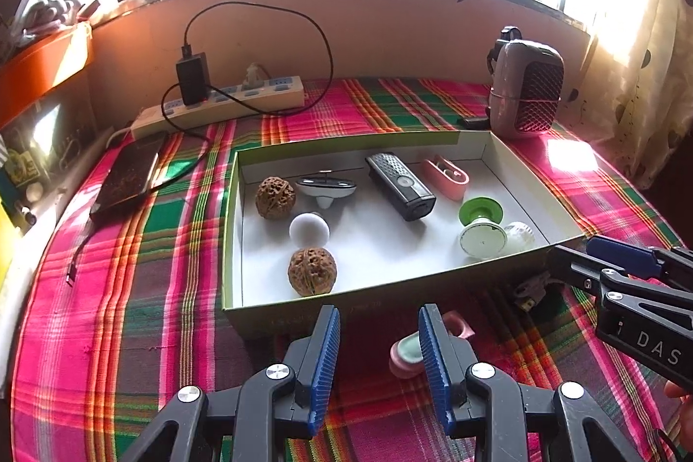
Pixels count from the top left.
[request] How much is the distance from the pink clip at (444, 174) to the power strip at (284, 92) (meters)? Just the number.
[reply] 0.247
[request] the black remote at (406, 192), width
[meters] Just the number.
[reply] 0.029
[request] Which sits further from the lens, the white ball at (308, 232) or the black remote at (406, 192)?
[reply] black remote
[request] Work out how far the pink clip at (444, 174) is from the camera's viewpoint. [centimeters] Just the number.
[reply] 24.3
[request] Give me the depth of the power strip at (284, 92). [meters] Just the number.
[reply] 0.348
